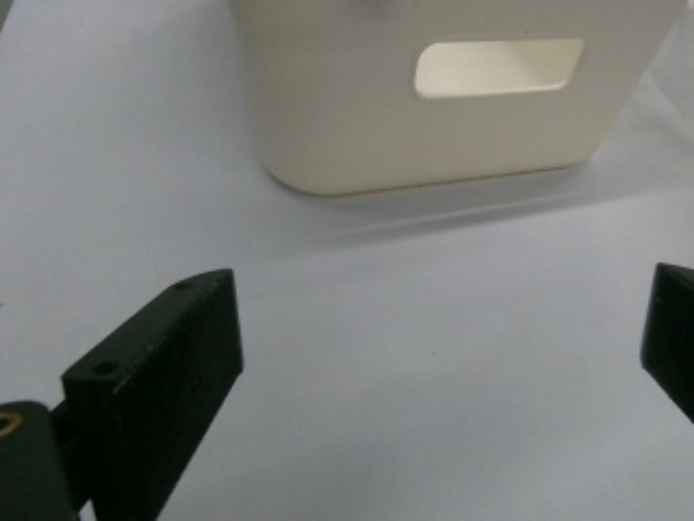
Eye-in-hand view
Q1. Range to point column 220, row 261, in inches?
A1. The depth is 7.5in.

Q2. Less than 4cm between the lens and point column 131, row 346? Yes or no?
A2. no

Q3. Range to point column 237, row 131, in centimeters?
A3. 24.6cm.

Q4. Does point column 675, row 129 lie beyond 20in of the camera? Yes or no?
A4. no

